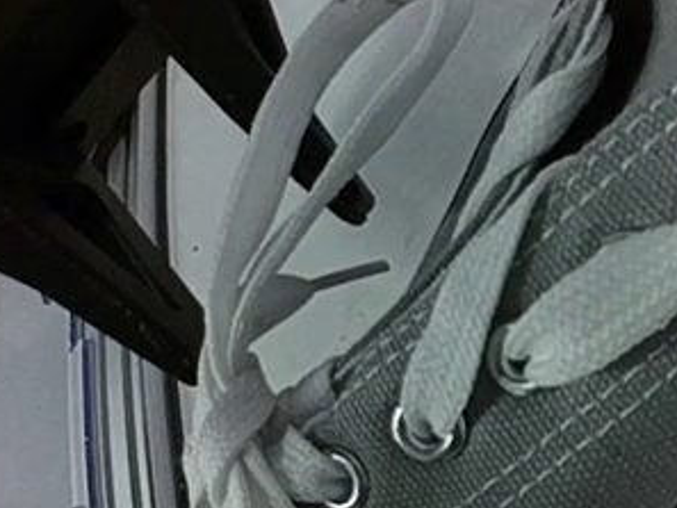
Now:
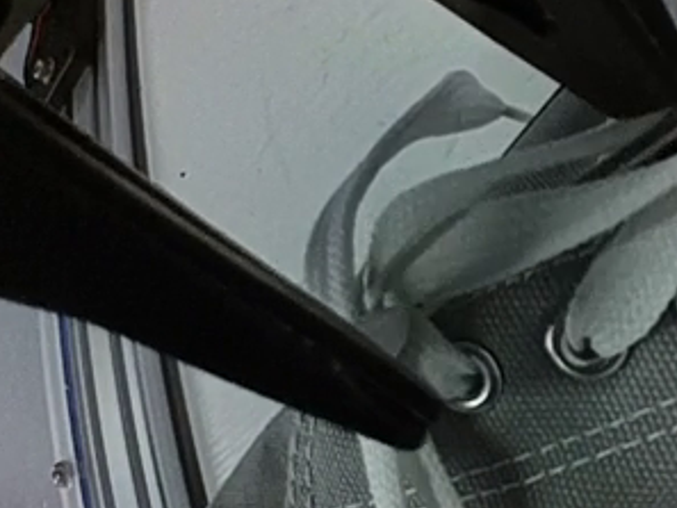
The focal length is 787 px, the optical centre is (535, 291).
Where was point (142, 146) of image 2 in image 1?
[165, 218]
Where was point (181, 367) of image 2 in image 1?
[184, 428]
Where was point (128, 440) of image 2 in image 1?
[134, 493]
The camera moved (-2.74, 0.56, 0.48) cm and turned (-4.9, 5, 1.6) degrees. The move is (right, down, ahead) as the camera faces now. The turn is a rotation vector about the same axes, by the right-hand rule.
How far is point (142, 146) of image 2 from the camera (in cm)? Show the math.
In image 1: (165, 218)
Lens distortion: too large to triangulate
Depth by eye ≈ 28.9 cm
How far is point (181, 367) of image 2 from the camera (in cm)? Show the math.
In image 1: (184, 428)
Lens distortion: too large to triangulate
Depth by eye ≈ 25.0 cm
